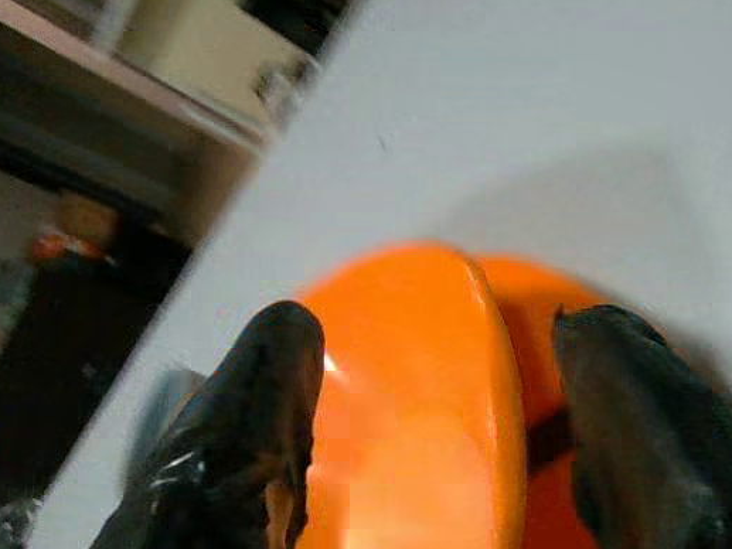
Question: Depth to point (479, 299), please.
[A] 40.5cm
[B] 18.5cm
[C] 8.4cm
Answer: B

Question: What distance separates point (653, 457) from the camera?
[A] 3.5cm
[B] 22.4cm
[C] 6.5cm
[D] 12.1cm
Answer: C

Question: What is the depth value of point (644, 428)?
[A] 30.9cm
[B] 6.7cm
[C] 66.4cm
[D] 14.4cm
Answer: B

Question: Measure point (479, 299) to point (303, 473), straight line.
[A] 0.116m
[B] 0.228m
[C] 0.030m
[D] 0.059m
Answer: A

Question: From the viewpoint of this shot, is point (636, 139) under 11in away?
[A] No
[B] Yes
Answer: B

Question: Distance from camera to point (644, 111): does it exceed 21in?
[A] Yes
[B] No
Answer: B

